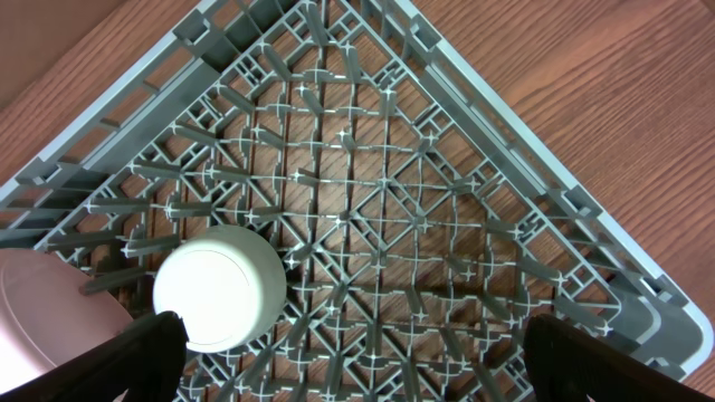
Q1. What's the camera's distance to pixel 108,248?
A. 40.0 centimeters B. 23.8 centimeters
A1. A

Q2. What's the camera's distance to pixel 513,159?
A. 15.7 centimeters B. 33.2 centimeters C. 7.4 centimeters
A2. B

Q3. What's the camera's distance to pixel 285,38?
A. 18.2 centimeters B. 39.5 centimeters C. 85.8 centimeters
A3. B

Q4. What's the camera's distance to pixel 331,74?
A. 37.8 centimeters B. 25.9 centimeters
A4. A

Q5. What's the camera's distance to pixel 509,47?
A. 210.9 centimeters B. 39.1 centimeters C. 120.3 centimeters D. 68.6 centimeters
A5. B

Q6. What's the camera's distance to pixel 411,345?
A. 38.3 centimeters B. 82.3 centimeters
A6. A

